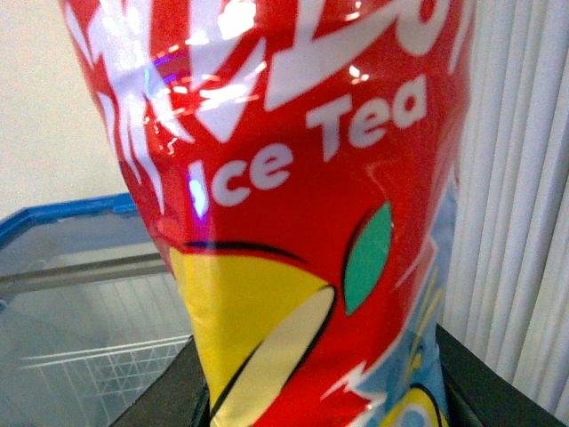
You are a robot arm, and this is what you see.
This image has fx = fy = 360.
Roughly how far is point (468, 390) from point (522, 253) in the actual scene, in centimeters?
~48 centimeters.
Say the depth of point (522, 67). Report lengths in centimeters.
~41 centimeters.
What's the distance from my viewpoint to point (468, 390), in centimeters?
~6 centimeters.
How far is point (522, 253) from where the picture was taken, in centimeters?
~46 centimeters.
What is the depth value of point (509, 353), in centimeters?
~52 centimeters.
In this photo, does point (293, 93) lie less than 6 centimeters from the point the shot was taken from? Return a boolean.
True
